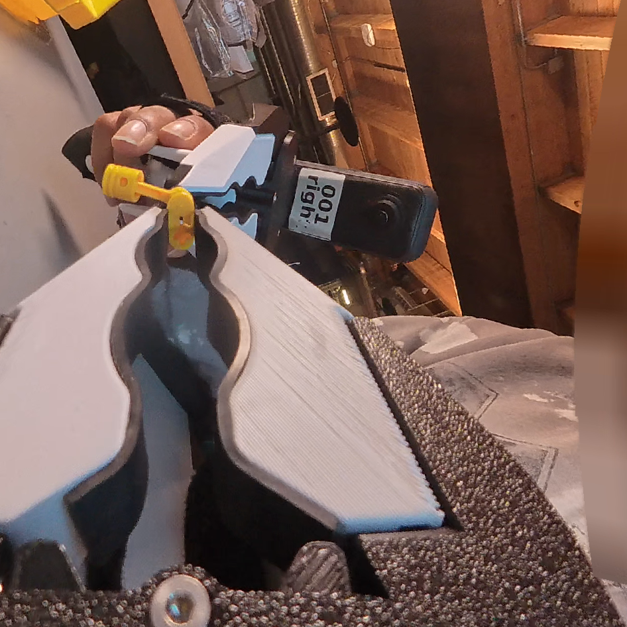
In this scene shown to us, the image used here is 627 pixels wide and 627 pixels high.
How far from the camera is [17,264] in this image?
228 mm

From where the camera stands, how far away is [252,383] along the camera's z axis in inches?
3.32

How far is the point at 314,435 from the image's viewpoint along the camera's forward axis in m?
0.08

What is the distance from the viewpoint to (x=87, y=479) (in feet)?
0.21

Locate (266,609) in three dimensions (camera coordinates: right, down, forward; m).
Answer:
(-0.005, 0.029, 0.055)

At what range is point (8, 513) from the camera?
0.06 m

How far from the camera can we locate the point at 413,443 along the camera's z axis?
8.0cm

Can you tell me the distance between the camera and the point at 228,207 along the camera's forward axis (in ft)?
0.81

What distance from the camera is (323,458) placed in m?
0.08

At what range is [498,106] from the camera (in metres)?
4.17
